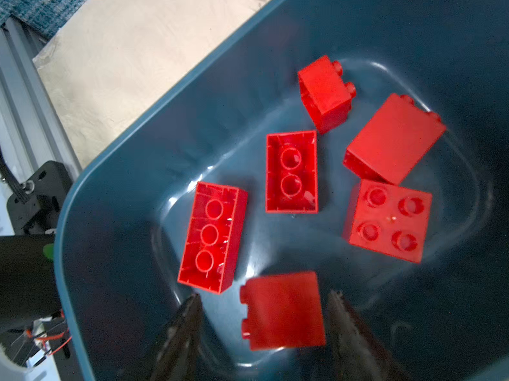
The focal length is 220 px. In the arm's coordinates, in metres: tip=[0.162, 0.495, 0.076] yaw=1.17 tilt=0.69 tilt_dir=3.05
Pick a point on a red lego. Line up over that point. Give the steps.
Red lego: at (282, 322)
Going straight down, the gripper lands at: (276, 294)
Error right in the image ~ 0.003 m
Error up in the image ~ -0.013 m
Image right, in the arm's axes = (cos(yaw), sin(yaw)) = (cos(1.17), sin(1.17)) = (0.390, 0.921)
Image up, in the arm's axes = (-sin(yaw), cos(yaw)) = (-0.921, 0.390)
Move = error right * image right + error up * image up = 0.003 * (0.390, 0.921) + (-0.013) * (-0.921, 0.390) = (0.013, -0.002) m
New position = tip + move = (0.162, 0.495) + (0.013, -0.002) = (0.175, 0.493) m
Distance to move = sqrt(0.013**2 + (-0.002)**2) = 0.013 m
Lined up before the move (within 0.02 m)? 0.013 < 0.02, so yes
